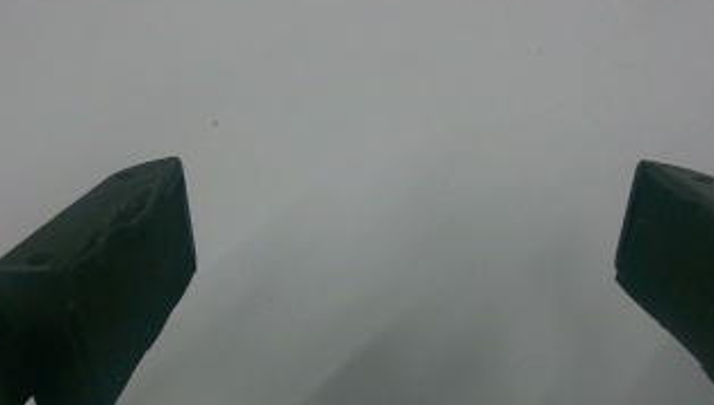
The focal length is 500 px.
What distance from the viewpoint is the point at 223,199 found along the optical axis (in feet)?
0.537

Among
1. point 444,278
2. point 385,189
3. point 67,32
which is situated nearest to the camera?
point 444,278

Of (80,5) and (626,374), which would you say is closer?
(626,374)

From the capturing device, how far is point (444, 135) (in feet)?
0.541

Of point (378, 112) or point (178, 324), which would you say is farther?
point (378, 112)

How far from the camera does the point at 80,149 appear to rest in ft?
0.619

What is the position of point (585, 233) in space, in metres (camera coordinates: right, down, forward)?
(0.064, 0.009, 0.136)

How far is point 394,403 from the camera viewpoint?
0.388ft

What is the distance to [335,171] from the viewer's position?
16.3 centimetres

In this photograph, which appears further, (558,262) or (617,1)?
(617,1)

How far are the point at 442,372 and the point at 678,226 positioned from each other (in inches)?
2.61

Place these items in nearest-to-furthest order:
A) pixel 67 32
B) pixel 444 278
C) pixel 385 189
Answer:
pixel 444 278
pixel 385 189
pixel 67 32

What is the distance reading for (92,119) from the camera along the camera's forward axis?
198 millimetres

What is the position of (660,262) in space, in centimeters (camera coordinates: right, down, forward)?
(5.0, 1.0, 7.9)

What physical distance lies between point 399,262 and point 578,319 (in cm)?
4.9

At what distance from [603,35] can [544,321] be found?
0.118 metres

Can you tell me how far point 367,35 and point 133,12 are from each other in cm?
12.0

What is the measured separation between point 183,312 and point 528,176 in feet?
0.361

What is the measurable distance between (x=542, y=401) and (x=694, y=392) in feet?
0.112

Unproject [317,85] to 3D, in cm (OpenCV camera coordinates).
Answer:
(-1.5, -4.5, 18.9)

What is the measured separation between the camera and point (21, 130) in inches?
7.89

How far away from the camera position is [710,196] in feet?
0.234

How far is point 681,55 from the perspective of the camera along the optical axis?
0.169 m
